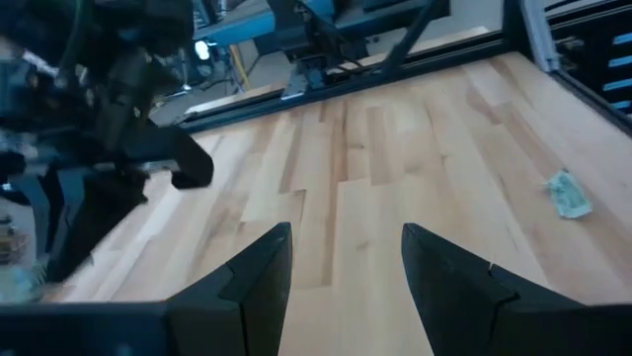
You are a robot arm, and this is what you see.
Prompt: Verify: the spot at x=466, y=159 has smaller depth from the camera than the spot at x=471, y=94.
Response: yes

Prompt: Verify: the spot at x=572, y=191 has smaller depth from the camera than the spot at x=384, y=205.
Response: yes

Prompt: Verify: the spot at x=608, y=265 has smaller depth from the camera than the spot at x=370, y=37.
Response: yes

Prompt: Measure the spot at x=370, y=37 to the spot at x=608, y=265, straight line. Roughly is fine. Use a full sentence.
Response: The 3D distance between the spot at x=370, y=37 and the spot at x=608, y=265 comes to 773 mm.

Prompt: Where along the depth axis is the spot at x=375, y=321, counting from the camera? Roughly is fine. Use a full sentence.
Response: Measured from the camera, the spot at x=375, y=321 is 262 mm away.

